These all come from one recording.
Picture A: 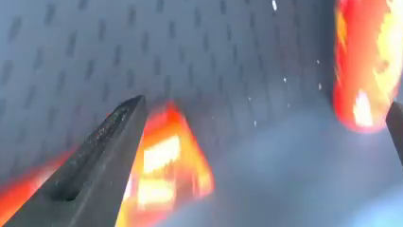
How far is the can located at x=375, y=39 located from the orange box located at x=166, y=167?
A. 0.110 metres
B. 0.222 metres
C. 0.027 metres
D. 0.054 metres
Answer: B. 0.222 metres
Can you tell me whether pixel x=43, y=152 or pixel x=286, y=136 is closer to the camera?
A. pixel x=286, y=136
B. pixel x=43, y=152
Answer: B. pixel x=43, y=152
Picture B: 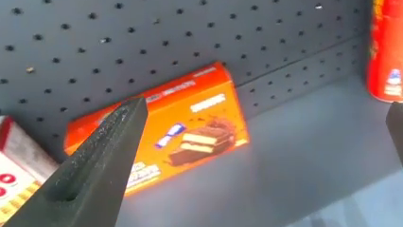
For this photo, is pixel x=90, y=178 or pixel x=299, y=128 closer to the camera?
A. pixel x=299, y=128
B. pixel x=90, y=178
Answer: B. pixel x=90, y=178
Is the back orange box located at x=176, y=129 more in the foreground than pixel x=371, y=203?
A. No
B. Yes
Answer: A. No
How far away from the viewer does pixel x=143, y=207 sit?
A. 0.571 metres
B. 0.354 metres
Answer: B. 0.354 metres
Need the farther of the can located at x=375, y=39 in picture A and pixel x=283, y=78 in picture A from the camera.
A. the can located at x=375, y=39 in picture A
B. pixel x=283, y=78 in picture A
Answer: B. pixel x=283, y=78 in picture A
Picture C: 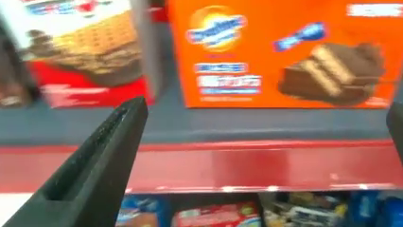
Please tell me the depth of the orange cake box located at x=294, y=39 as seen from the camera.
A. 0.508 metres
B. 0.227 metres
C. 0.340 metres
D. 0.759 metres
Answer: B. 0.227 metres
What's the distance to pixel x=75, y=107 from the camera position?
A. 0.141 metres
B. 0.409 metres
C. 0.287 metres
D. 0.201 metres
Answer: C. 0.287 metres
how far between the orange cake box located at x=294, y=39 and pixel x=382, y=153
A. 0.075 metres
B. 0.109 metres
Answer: B. 0.109 metres
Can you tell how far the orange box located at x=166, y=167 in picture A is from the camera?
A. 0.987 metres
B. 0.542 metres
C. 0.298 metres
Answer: C. 0.298 metres
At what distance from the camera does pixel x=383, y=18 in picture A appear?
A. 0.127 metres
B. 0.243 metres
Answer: B. 0.243 metres
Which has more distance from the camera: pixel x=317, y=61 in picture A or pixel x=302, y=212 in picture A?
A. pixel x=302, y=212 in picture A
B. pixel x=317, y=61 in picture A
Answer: B. pixel x=317, y=61 in picture A
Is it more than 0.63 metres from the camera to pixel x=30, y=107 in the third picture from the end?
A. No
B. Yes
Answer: A. No
